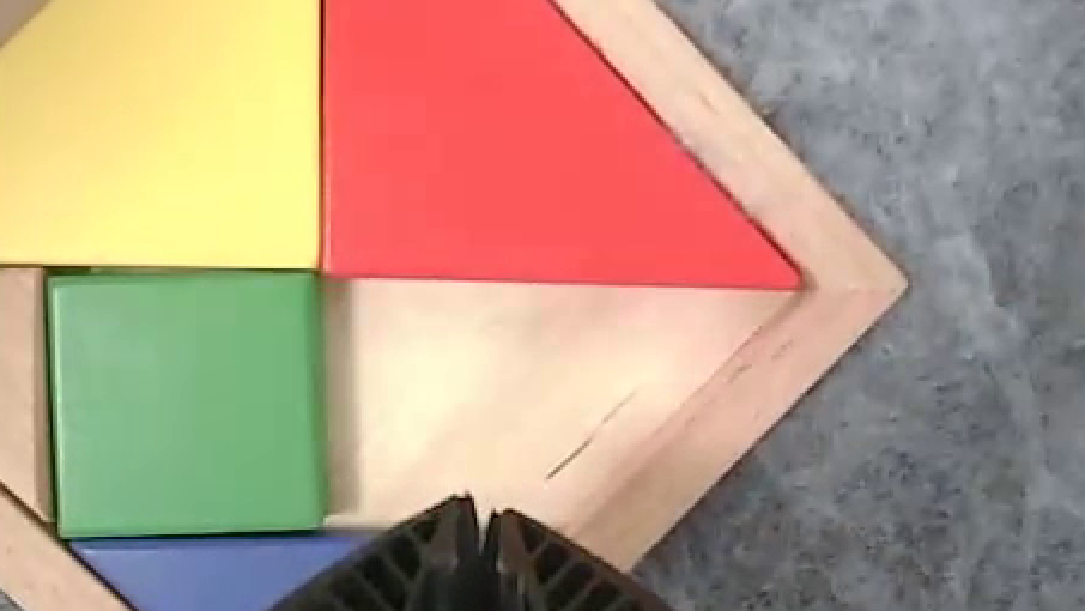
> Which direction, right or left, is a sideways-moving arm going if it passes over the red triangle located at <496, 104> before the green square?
left
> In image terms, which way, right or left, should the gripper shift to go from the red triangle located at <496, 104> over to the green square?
left
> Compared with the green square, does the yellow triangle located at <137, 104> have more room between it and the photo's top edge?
no
